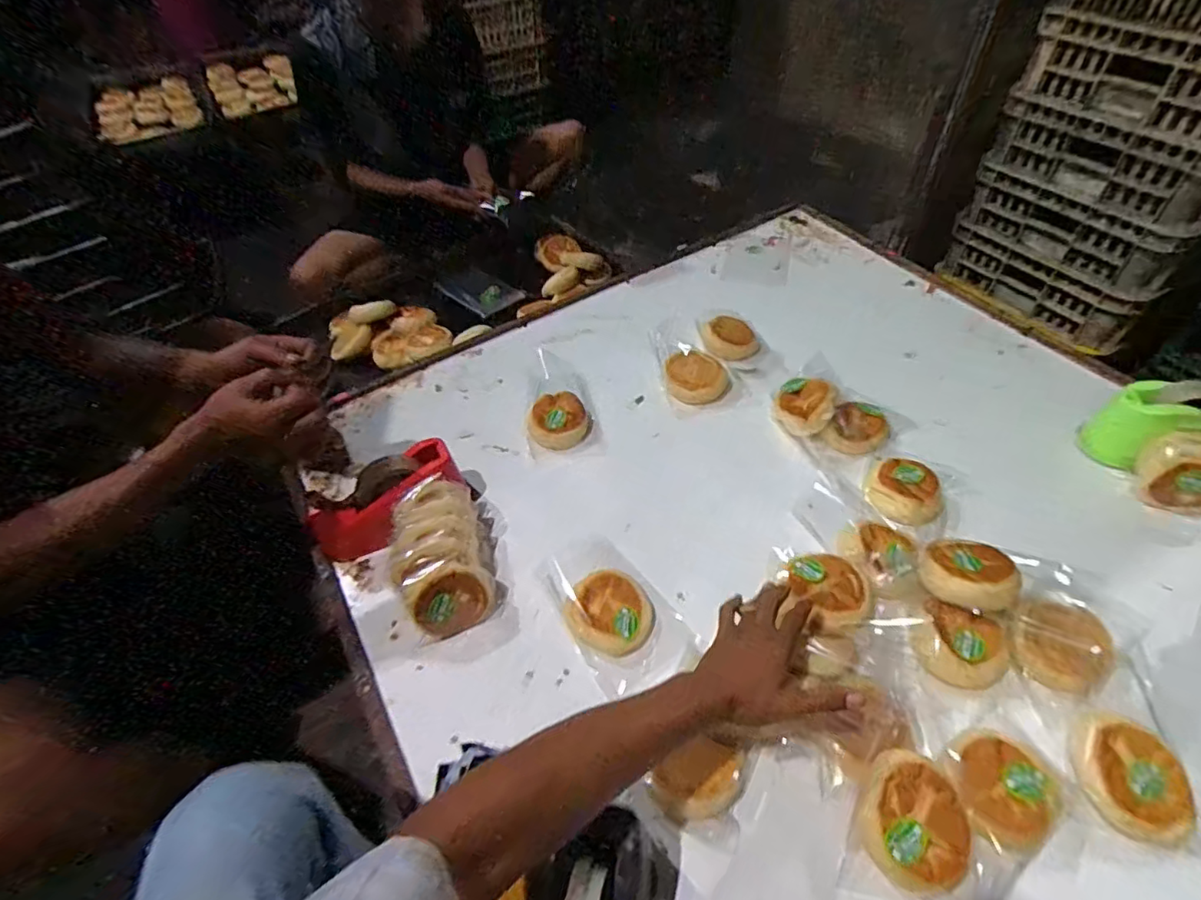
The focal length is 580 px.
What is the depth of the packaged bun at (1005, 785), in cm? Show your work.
Endpoints: (955, 740), (1050, 834)
Real size ~ 12.7 cm
Size in pixels = sqrt((1050 - 955)**2 + (834 - 740)**2) = 134 px
Depth = focal length * real size / size in pixels = 580 * 12.7 / 134 = 55.0 cm
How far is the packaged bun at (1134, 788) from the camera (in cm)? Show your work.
Endpoints: (1082, 718), (1184, 844)
Real size ~ 15.1 cm
Size in pixels = sqrt((1184 - 1082)**2 + (844 - 718)**2) = 162 px
Depth = focal length * real size / size in pixels = 580 * 15.1 / 162 = 54.1 cm
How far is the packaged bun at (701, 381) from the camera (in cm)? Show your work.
Endpoints: (663, 377), (730, 377)
Real size ~ 10.9 cm
Size in pixels = 730 - 663 = 67 px
Depth = focal length * real size / size in pixels = 580 * 10.9 / 67 = 94.4 cm
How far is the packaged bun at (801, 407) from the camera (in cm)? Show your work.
Endpoints: (772, 402), (838, 401)
Real size ~ 10.1 cm
Size in pixels = sqrt((838 - 772)**2 + (402 - 401)**2) = 66 px
Depth = focal length * real size / size in pixels = 580 * 10.1 / 66 = 88.8 cm
